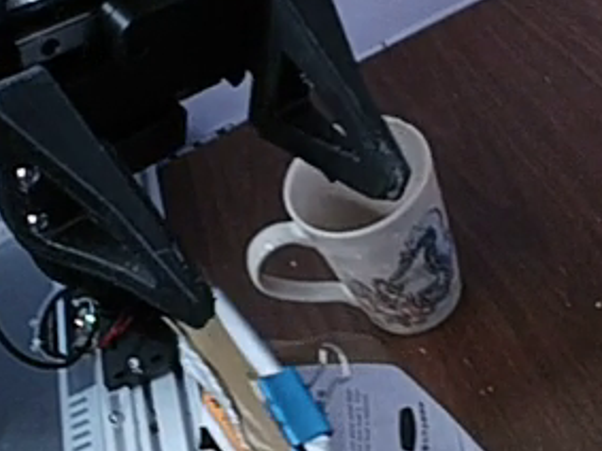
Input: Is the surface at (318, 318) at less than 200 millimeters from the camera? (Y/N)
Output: N
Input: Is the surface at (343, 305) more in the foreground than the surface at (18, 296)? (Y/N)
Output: Y
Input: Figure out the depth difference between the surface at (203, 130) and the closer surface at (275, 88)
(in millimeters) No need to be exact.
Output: 520 millimeters
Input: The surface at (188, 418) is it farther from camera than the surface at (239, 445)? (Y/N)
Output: Y
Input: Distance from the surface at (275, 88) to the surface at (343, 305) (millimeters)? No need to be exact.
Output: 333 millimeters
